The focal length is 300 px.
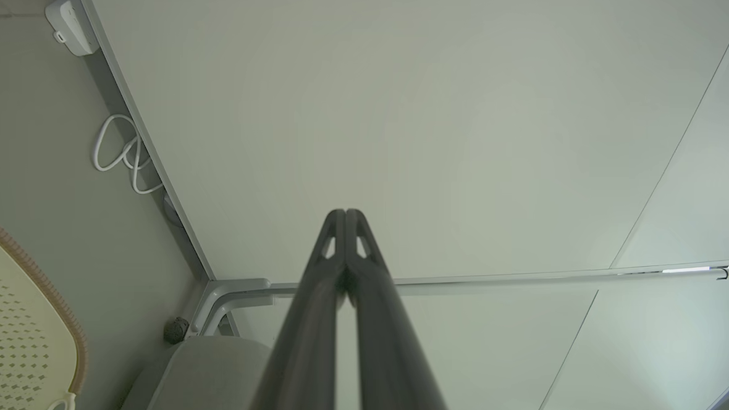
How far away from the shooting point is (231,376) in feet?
1.938

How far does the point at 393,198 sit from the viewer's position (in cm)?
74.6

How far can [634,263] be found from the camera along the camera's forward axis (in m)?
0.881

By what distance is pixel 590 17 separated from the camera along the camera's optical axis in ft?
1.745

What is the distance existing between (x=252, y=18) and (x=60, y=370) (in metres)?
0.608

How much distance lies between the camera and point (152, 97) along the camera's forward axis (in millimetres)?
583

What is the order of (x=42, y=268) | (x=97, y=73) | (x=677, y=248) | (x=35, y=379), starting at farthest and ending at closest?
(x=677, y=248) > (x=97, y=73) > (x=42, y=268) > (x=35, y=379)

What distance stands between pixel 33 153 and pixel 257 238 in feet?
1.560

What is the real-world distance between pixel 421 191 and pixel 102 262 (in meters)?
0.709

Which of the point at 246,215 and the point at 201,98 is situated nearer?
the point at 201,98

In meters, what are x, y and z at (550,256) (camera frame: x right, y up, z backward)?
(0.530, -0.147, -0.873)

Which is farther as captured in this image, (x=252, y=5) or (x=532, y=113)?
(x=532, y=113)

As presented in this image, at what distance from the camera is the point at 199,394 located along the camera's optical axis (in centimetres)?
55.6

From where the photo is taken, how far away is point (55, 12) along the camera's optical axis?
47.2 cm

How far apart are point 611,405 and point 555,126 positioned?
1397 mm

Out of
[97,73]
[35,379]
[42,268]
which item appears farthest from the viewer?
[97,73]

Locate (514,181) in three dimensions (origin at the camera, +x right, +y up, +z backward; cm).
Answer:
(35.9, 5.6, -72.7)

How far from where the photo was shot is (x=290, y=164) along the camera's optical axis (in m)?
0.683

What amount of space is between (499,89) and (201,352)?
0.830 meters

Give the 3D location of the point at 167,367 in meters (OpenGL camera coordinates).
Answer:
(-0.408, -0.337, -0.603)

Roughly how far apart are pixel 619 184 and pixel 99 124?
1.194 metres

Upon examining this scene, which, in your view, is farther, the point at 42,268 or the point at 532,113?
the point at 532,113

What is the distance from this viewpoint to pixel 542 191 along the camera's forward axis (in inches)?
29.24
